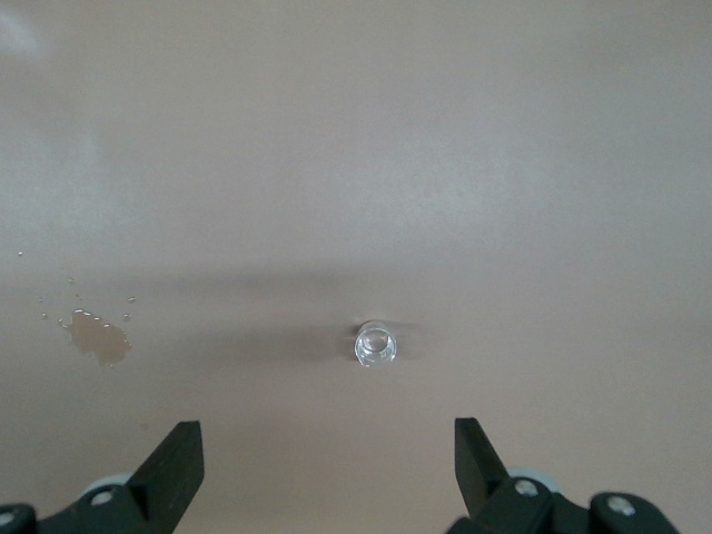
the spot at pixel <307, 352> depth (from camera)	58.5 centimetres.
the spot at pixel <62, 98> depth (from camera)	56.1 centimetres.
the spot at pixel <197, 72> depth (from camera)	55.5 centimetres.
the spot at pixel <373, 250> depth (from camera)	57.0 centimetres.
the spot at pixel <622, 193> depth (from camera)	55.4 centimetres.
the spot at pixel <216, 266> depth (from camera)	57.7 centimetres.
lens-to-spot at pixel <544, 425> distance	58.5 centimetres.
